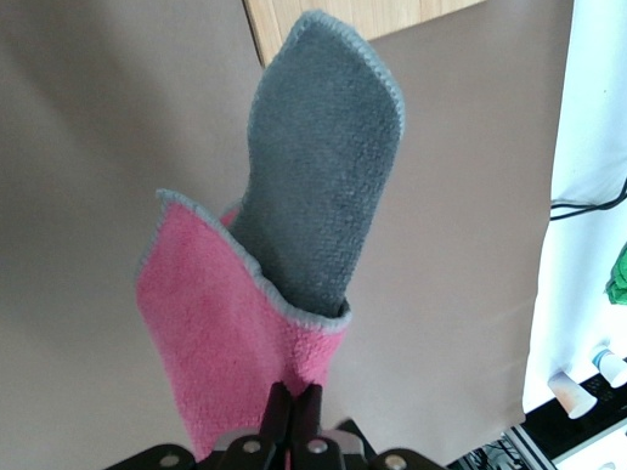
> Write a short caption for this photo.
A gripper holds up a fuzzy cloth that is pink on one side and grey on the other.
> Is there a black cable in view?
Yes, at the right edge.
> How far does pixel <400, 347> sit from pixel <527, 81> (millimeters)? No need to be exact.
approx 435 millimetres
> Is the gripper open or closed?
The gripper is closed, with its fingers pinching the cloth.
